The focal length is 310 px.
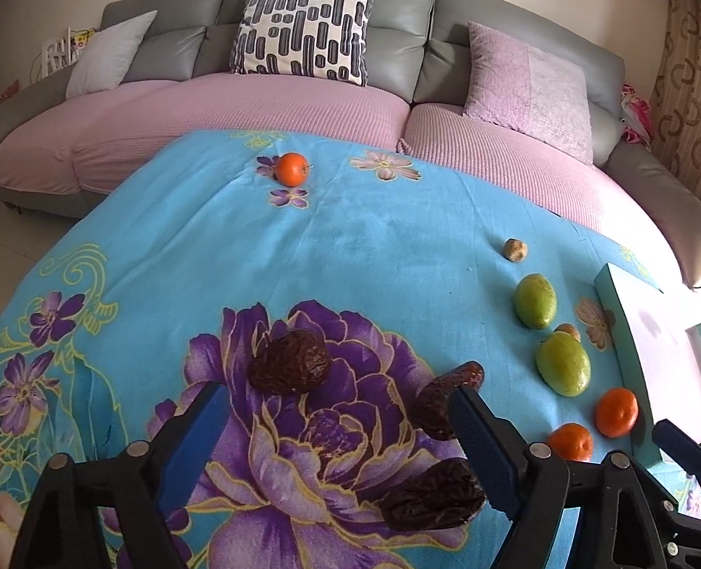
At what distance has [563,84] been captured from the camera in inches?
23.20

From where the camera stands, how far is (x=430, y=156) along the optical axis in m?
0.47

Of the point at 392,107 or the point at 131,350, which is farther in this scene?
the point at 392,107

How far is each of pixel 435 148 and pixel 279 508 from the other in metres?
0.53

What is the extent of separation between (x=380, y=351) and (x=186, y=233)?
18.2 centimetres

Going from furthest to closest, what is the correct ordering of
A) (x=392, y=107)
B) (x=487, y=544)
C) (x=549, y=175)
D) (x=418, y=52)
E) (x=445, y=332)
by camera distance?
1. (x=418, y=52)
2. (x=392, y=107)
3. (x=549, y=175)
4. (x=445, y=332)
5. (x=487, y=544)

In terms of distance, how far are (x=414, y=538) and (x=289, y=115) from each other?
0.57 metres

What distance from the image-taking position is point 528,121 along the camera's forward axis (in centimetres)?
62.3

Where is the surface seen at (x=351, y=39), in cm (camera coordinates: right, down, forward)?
(1.0, -66.2, 65.4)

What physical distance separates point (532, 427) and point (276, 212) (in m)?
0.27

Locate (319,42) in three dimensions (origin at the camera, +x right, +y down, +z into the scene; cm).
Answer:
(-7.1, -63.8, 63.6)

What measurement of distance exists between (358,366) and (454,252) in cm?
15.2

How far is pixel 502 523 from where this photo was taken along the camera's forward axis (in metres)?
0.12

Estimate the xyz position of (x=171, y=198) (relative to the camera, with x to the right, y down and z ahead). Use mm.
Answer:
(-173, -86, 261)

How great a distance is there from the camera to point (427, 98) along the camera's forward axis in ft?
2.71

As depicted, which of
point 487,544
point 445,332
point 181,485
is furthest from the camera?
point 445,332

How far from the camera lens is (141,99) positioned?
22.01 inches

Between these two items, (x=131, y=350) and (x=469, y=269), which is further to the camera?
(x=469, y=269)

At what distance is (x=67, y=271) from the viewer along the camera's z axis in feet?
0.58

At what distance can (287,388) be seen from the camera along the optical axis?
0.15m

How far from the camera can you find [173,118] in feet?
1.57

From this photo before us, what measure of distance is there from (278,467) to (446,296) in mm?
171

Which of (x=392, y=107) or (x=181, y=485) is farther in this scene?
(x=392, y=107)
